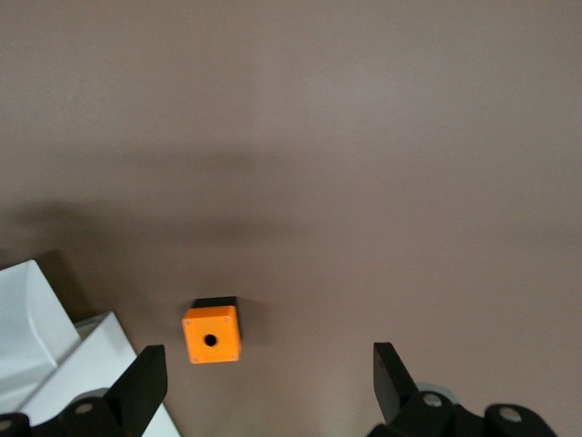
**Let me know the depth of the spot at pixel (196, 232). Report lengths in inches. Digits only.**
21.5

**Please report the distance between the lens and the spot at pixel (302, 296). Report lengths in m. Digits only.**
0.572

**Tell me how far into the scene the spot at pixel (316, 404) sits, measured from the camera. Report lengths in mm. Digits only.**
629

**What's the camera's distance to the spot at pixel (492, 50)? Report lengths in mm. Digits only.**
469

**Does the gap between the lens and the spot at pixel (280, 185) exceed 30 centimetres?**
yes

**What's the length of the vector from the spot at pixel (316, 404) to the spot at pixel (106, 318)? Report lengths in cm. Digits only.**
38.8

